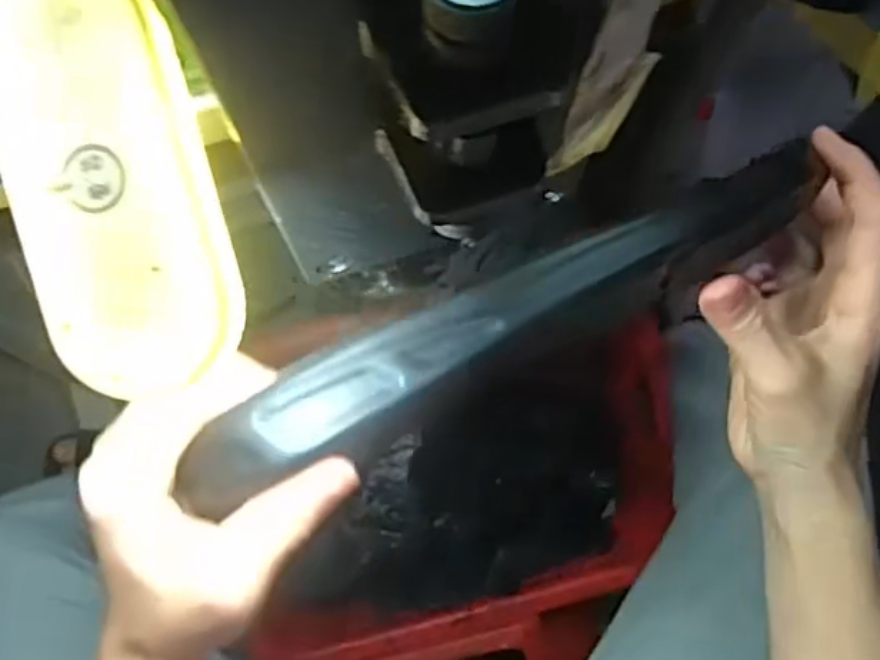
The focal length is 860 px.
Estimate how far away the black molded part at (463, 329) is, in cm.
29.9
